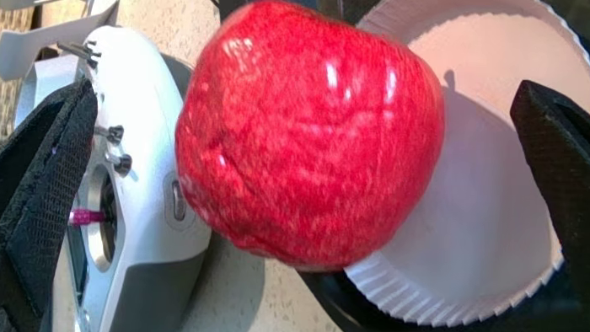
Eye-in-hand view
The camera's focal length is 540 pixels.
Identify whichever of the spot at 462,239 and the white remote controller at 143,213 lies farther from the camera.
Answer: The white remote controller at 143,213.
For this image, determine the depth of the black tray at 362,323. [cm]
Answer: 18.3 centimetres.
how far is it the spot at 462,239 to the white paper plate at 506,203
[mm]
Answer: 18 millimetres.
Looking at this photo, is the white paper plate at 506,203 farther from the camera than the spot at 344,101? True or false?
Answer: True.
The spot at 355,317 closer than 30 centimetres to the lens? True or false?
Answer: True.
